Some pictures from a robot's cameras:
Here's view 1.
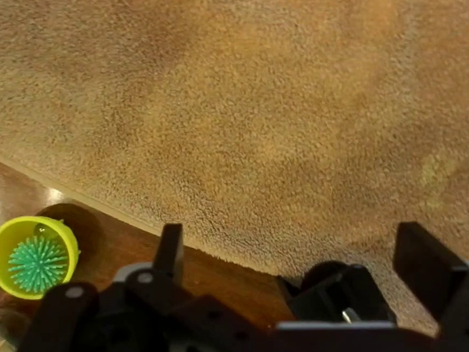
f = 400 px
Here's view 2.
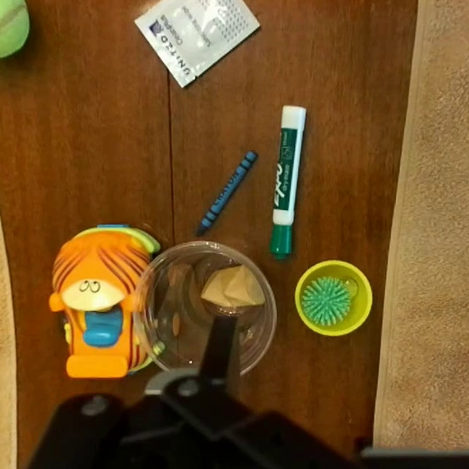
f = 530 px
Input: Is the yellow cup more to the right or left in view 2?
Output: right
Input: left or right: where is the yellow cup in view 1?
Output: left
